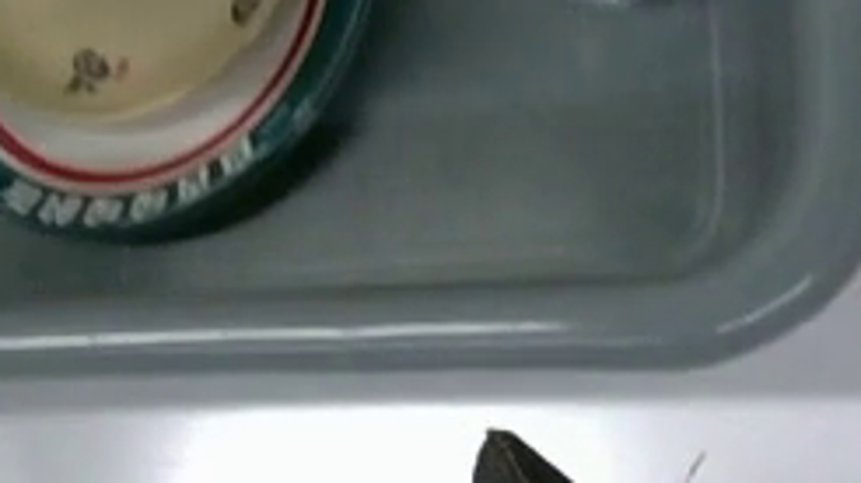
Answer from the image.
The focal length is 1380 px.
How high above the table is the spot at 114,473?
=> 0.0 centimetres
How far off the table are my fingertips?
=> 31.1 centimetres
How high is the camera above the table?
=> 44.8 centimetres
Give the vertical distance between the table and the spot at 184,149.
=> 2.3 centimetres
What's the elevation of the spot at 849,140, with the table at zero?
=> 14.5 centimetres
